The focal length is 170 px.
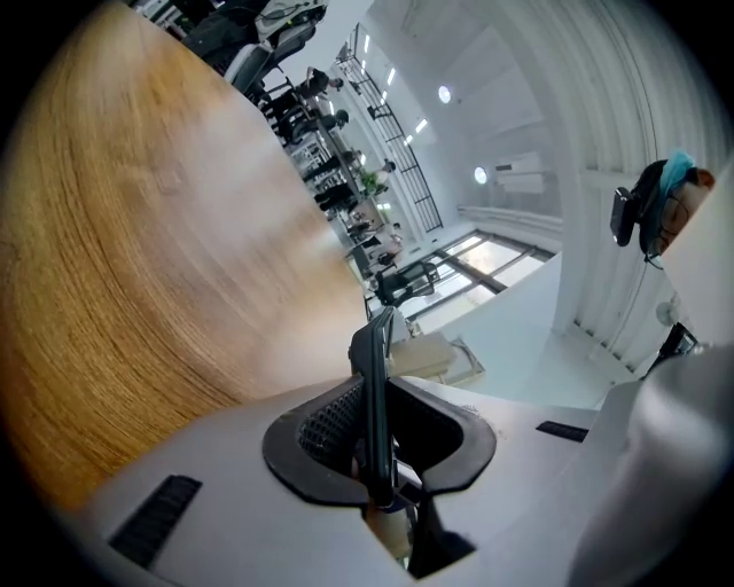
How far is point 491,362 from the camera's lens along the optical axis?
2050 millimetres

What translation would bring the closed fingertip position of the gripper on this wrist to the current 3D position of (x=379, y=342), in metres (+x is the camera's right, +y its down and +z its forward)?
(-0.003, -0.019, 0.006)

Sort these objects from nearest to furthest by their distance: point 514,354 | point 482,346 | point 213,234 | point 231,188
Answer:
1. point 213,234
2. point 231,188
3. point 514,354
4. point 482,346

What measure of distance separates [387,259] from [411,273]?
3.276 metres

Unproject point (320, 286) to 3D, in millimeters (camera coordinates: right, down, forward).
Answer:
(-106, -11, 350)

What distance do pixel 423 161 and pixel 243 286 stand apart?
271.13 inches

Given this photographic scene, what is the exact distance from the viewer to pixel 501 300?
8.933ft

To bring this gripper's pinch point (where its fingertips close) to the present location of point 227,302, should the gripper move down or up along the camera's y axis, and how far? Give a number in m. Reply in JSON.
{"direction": "up", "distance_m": 0.044}

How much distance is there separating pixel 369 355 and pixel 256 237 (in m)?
0.217

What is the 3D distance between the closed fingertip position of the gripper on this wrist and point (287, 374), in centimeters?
10.3

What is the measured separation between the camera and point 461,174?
5025 millimetres

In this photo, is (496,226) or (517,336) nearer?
(517,336)

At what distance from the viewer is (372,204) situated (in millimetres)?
5676

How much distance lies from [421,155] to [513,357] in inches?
249.01

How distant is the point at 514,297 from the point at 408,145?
5.527 m

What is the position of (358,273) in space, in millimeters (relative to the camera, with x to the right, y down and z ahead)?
(-64, -86, 811)

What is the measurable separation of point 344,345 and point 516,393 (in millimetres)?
2493

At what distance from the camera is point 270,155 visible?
404 millimetres

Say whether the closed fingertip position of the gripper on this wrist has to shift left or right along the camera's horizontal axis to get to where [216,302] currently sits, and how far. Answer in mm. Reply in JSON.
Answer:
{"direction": "left", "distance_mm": 133}

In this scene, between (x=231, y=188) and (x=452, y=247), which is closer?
(x=231, y=188)

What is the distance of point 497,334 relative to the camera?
7.628 feet

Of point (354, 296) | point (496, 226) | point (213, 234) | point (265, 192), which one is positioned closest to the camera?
point (213, 234)

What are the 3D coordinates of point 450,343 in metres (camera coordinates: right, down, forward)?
(1.250, 0.833, 2.587)

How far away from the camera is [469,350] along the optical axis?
2.349m

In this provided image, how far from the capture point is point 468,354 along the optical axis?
226.7 cm

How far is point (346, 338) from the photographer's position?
13.60 inches
